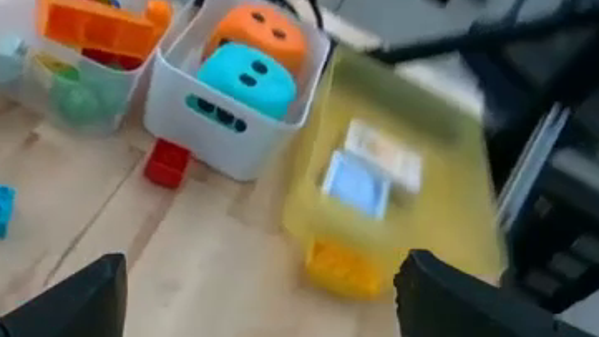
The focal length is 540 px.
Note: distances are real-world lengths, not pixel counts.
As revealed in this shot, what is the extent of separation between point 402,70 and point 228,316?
1.636 ft

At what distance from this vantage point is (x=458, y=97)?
817mm

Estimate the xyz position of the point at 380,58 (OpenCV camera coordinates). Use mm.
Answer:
(94, -131, 670)

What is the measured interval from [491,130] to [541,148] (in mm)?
65

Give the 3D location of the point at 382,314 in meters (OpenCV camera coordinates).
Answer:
(0.068, 0.124, 0.469)

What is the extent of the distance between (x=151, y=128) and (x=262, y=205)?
12.3 cm

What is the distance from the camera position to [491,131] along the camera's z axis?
0.713 metres

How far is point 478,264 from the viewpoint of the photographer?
475 millimetres

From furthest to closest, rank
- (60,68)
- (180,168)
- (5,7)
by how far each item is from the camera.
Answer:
(5,7) → (180,168) → (60,68)

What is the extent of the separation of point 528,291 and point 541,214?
13.0 centimetres

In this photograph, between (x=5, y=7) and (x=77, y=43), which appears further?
(x=5, y=7)

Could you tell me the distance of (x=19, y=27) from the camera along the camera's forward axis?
1.619 ft

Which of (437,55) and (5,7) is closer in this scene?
(5,7)

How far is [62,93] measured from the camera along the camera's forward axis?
415 millimetres

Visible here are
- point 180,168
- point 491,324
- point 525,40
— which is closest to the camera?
point 491,324

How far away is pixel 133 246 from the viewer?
393 millimetres

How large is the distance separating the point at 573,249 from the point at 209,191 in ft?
1.754

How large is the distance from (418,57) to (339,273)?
0.324 metres

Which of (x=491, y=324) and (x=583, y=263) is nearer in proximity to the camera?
(x=491, y=324)

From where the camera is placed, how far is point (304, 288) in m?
0.447

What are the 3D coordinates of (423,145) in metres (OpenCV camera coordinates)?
(0.141, -0.027, 0.658)

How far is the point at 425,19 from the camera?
3.673ft

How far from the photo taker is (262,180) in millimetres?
512
